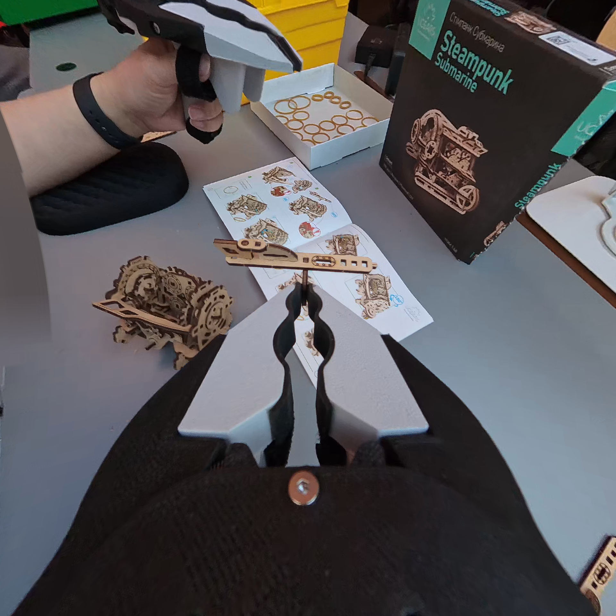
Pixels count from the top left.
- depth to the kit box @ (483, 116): 21.9 centimetres
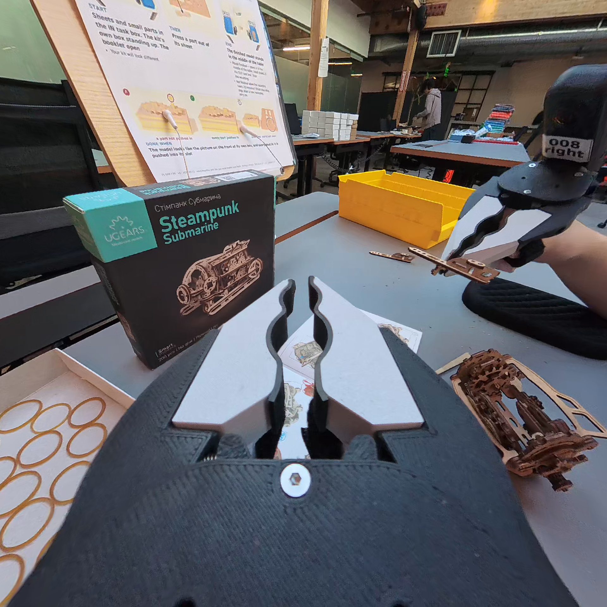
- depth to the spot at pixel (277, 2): 428.3 centimetres
